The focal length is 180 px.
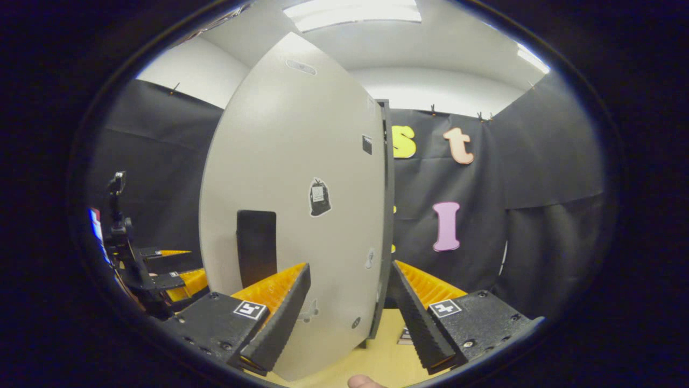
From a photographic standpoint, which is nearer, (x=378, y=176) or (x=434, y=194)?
(x=378, y=176)

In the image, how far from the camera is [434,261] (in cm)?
59.6

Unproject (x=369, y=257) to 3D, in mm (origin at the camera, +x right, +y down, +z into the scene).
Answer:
(43, 124, 301)

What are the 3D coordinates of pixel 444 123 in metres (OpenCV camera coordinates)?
(0.526, -0.454, 0.728)

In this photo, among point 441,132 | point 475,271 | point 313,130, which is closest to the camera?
point 313,130

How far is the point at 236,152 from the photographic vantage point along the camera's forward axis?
0.123 meters

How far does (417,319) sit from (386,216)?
0.946 ft

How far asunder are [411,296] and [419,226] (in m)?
0.610

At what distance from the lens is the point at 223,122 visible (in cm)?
10.9

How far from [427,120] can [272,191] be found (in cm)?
90.4

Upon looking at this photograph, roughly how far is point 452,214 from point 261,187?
70.9cm

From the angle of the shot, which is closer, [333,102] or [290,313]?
[290,313]

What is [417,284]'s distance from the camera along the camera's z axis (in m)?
0.104

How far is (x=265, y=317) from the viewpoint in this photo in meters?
0.060

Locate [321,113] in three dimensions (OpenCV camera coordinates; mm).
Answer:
(-35, -132, 210)

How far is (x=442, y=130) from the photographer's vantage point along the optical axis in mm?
721

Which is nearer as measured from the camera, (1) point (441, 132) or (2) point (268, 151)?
(2) point (268, 151)

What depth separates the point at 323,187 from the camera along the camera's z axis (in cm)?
21.3

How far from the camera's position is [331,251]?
22.1cm

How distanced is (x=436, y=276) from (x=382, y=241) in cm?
46.8

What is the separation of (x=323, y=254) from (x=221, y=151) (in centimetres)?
17.5

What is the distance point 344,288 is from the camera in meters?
0.239

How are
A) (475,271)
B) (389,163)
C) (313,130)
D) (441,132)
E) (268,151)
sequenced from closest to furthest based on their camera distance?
(268,151) → (313,130) → (389,163) → (475,271) → (441,132)
